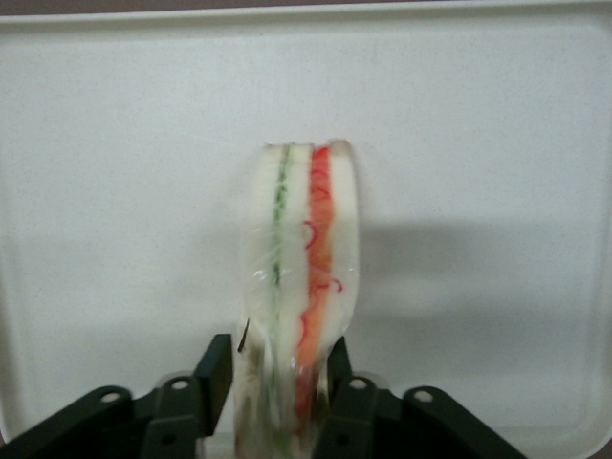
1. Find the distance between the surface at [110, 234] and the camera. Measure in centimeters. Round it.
22 cm
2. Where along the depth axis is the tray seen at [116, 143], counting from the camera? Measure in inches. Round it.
8 in
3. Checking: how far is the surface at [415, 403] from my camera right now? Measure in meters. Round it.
0.10 m
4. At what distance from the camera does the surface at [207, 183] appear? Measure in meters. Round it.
0.21 m
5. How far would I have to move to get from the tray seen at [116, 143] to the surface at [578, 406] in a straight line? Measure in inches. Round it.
13 in
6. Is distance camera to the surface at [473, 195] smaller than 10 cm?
No
